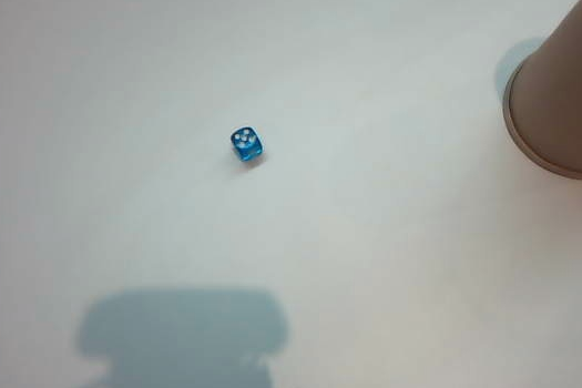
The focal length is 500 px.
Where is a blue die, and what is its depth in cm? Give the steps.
Location: (246, 143)
Edge pixels: (239, 129), (254, 158)
Apparent size = sqrt((254 - 239)**2 + (158 - 129)**2) = 33 px
True size ~ 1.5 cm
Distance from the camera = focal length * true size / apparent size = 500 * 1.5 / 33 = 22.7 cm
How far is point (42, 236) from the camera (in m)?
0.232
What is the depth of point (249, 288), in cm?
22.8
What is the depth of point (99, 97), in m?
0.252
